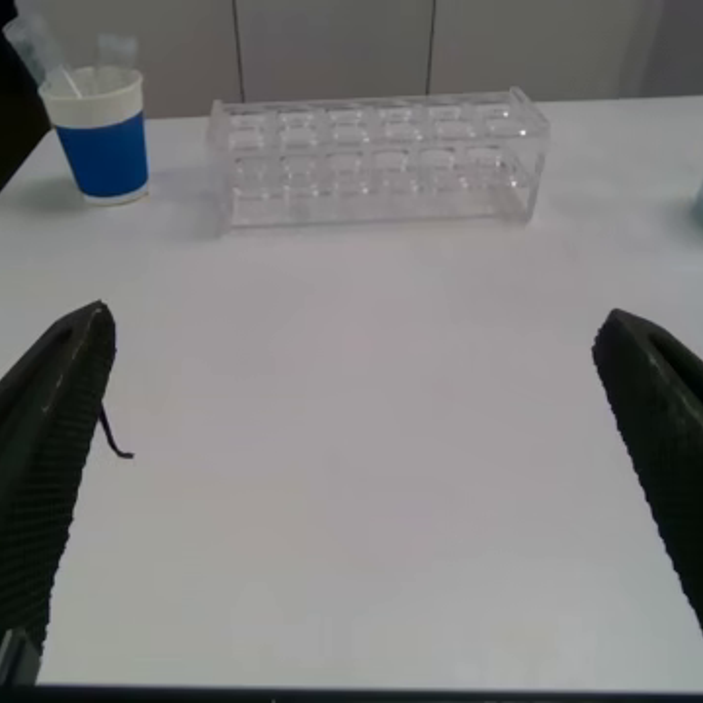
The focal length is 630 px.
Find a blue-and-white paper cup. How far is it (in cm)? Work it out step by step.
Pixel: (96, 118)
Edge pixels: (89, 68), (98, 204)
Span in pixels = sqrt((98 - 89)^2 + (204 - 68)^2) = 136 px
Physical span ≈ 10.7 cm
Depth = focal length * physical span / span in pixels = 630 * 10.7 / 136 = 49.6 cm
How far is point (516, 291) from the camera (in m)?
0.406
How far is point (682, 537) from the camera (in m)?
0.087
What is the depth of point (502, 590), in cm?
25.7
